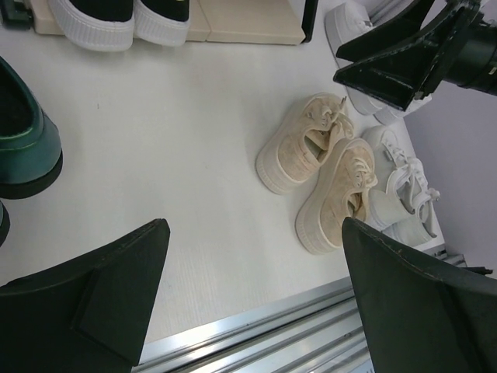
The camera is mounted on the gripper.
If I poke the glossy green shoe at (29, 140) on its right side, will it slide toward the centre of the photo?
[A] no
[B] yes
A

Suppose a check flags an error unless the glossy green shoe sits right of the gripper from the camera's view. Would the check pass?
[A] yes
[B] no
B

